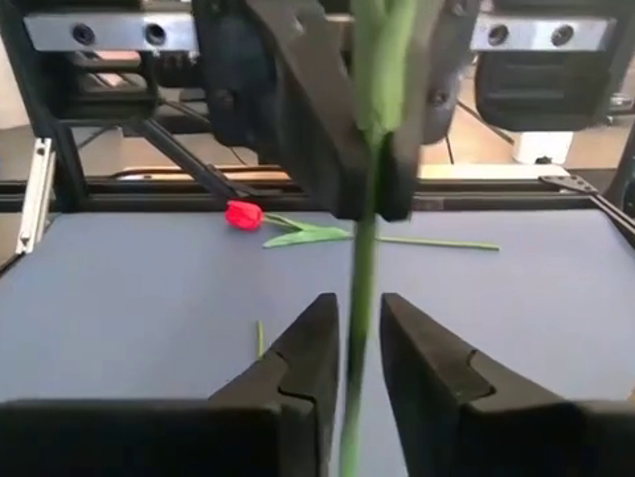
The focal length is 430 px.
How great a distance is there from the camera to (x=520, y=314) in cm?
41.3

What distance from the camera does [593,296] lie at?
0.436 meters

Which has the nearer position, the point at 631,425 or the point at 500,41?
the point at 631,425

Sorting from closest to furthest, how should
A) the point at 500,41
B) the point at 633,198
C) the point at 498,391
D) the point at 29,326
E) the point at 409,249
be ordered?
the point at 498,391 → the point at 500,41 → the point at 29,326 → the point at 409,249 → the point at 633,198

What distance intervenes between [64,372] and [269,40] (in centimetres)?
35.7

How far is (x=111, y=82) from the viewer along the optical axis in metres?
0.139

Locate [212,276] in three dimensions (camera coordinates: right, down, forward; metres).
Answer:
(-0.115, 0.041, 0.471)

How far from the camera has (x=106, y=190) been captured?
2.112 ft

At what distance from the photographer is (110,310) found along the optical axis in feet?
1.384

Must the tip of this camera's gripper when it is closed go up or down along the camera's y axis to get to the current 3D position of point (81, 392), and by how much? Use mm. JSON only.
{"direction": "down", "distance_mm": 103}

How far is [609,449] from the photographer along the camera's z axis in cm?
3.5

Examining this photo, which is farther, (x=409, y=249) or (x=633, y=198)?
(x=633, y=198)

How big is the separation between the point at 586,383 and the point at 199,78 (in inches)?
14.43

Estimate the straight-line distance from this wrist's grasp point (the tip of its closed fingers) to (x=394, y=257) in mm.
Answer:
398

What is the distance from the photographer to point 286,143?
0.113 metres

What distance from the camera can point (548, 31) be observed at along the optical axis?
0.406ft

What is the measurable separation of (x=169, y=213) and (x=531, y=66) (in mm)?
540

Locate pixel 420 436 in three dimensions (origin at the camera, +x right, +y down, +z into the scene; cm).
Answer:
(1.8, 3.5, 7.4)

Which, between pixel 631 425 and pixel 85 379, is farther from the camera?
pixel 85 379

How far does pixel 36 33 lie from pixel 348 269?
1.291ft

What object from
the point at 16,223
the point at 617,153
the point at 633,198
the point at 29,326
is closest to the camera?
the point at 29,326

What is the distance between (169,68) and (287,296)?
0.328 m

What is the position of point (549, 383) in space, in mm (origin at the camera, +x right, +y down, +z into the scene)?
(187, 116, 340)

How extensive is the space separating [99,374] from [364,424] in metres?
0.220

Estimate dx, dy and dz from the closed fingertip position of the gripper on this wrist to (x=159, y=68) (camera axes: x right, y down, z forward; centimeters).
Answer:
(-6.0, -7.2, 2.3)

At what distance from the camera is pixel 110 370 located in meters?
0.357

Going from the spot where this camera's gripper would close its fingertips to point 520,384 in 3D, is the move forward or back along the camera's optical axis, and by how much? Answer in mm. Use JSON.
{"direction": "back", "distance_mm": 46}
